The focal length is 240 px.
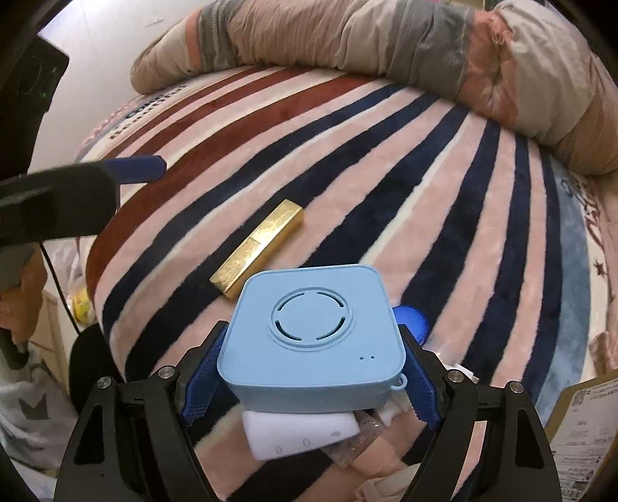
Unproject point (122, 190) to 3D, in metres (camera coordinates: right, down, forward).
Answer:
(-0.269, -0.106, 0.252)

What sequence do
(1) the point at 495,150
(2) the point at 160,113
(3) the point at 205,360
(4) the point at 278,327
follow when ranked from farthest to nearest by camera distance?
(2) the point at 160,113, (1) the point at 495,150, (4) the point at 278,327, (3) the point at 205,360

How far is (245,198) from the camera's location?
0.213m

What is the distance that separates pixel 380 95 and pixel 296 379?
448 millimetres

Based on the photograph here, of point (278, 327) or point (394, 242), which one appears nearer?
point (278, 327)

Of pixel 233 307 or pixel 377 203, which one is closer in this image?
pixel 233 307

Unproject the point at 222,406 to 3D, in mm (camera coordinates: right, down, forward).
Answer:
(-56, 93, 127)

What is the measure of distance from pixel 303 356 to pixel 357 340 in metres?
0.024

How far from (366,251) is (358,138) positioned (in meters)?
0.164

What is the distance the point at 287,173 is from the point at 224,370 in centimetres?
19.5

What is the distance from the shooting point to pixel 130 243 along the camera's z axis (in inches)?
7.94

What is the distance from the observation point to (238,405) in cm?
12.8

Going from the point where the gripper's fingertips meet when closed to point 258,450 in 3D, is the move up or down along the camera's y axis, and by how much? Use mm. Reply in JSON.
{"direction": "down", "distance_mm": 51}

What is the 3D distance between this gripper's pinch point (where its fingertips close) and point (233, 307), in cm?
6.5

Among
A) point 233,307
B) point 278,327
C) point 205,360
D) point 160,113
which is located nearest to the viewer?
point 205,360

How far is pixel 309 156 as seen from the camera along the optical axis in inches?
9.38

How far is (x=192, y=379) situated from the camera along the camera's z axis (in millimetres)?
69

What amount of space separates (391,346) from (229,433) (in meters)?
0.117

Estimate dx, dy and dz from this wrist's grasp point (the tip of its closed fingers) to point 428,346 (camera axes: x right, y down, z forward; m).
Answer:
(0.078, 0.019, 0.007)

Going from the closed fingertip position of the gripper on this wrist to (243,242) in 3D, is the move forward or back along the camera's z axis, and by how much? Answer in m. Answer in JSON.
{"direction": "forward", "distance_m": 0.041}

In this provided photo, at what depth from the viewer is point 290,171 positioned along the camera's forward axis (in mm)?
228

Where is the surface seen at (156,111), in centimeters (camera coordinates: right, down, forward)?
(-38.6, -38.6, 41.4)

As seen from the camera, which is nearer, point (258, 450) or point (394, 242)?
point (258, 450)

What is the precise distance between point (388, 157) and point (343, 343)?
217 millimetres

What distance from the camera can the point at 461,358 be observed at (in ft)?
0.423

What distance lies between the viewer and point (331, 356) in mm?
89

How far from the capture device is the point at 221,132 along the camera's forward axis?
286 millimetres
